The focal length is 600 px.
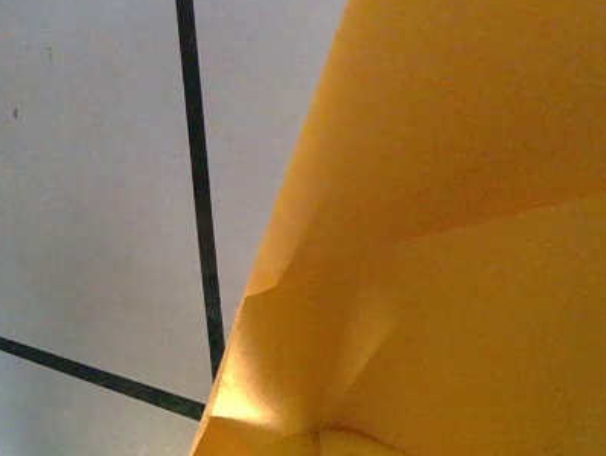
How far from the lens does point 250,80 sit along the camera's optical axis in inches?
3.52

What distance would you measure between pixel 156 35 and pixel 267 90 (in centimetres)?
2.5

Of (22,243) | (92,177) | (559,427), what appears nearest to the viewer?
(559,427)

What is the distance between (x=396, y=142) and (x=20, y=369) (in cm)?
12.2

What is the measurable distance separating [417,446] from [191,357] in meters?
0.05

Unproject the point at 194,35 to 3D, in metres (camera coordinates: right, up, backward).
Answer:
(-0.017, 0.030, -0.095)

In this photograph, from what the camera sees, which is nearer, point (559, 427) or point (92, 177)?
point (559, 427)

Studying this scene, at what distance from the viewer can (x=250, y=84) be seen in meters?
0.09

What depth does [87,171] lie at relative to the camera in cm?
11.8

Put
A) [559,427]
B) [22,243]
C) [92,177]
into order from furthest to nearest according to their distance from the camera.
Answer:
[22,243] → [92,177] → [559,427]

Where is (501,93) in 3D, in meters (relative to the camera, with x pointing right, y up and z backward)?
(0.022, 0.015, -0.065)

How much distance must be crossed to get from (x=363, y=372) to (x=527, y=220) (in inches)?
1.19

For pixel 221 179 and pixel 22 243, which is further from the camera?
pixel 22 243

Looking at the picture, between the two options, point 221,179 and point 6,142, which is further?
point 6,142

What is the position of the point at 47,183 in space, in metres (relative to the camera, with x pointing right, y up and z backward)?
(-0.054, 0.009, -0.127)

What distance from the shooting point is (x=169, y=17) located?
0.10 metres

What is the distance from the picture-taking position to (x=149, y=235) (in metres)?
0.11

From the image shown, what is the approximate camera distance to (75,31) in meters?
0.11

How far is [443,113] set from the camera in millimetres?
70

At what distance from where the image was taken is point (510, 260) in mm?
67

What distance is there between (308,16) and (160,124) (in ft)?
0.11

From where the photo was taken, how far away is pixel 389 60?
7.3cm

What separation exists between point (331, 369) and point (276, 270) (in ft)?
0.05
